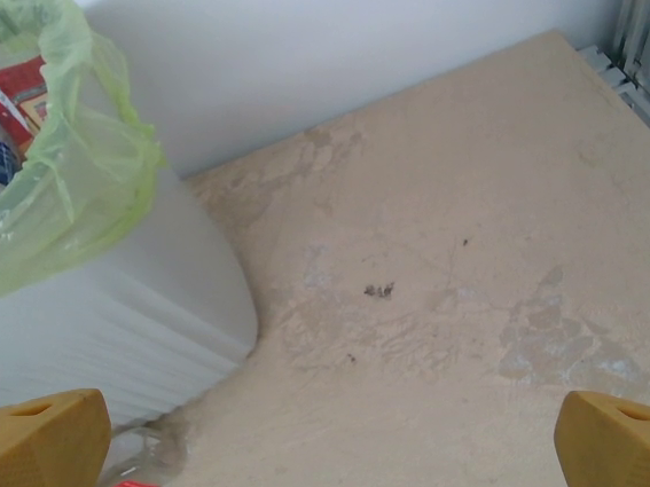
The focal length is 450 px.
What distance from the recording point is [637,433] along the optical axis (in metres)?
0.070

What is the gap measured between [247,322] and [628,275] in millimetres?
353

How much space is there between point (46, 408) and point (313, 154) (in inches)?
20.86

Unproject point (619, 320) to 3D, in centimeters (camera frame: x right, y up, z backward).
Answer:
(24.9, -6.5, -37.6)

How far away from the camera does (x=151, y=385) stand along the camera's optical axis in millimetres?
360

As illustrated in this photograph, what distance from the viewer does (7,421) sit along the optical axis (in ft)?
0.250

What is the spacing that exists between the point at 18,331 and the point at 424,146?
1.451 feet

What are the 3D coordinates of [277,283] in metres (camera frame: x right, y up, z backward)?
(-0.052, -0.045, -0.503)

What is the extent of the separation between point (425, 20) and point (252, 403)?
47.3 cm

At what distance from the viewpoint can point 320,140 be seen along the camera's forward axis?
599 millimetres

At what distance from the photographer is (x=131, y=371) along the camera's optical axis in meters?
0.324

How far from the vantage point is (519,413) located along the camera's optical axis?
1.194ft

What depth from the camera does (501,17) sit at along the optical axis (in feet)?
1.806

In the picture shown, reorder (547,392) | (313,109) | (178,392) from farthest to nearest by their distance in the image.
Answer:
1. (313,109)
2. (178,392)
3. (547,392)

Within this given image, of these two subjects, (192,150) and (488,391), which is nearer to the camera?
(488,391)

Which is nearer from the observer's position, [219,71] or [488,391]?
[488,391]

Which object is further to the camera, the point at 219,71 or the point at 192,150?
the point at 192,150

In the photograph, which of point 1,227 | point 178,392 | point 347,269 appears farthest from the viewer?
point 347,269

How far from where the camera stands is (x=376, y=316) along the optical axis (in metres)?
0.446

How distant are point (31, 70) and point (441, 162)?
15.57 inches

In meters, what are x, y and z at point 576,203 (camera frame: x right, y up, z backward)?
(0.248, 0.039, -0.441)

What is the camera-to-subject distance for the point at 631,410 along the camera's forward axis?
8.0cm

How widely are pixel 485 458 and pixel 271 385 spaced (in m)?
0.204
